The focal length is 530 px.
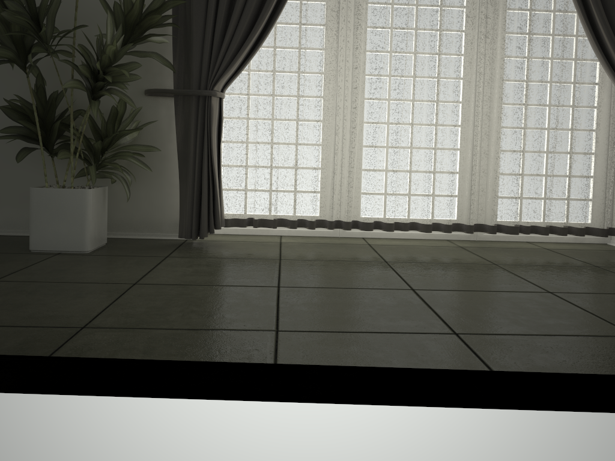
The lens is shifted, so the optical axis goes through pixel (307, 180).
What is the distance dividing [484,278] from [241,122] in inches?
69.6

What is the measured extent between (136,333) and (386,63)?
2.48 m

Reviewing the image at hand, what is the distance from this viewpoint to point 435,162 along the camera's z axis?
3.46 meters

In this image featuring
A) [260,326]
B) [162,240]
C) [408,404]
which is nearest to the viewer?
[408,404]

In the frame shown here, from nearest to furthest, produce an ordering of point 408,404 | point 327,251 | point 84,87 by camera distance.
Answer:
point 408,404, point 84,87, point 327,251

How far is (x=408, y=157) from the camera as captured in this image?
3.49 meters

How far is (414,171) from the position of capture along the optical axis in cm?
353

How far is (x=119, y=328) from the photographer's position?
5.53ft

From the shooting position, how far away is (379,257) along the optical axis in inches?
120

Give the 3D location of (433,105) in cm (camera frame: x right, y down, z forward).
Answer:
(82, -48, 343)

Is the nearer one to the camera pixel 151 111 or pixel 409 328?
pixel 409 328

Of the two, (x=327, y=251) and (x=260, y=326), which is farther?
(x=327, y=251)

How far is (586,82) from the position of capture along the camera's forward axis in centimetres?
355

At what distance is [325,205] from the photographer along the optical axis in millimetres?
3529

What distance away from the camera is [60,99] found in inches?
126

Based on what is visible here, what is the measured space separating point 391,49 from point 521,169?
1159mm

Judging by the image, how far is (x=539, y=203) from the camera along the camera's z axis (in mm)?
3554

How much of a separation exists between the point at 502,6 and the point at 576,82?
0.69m

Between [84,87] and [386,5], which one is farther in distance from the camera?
[386,5]

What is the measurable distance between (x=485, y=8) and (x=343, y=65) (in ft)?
3.91

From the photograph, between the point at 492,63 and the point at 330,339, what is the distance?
8.38 ft

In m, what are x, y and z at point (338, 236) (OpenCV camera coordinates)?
(0.22, 0.40, 3.80)

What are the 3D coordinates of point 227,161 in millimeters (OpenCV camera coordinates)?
(-511, -124, 3407)
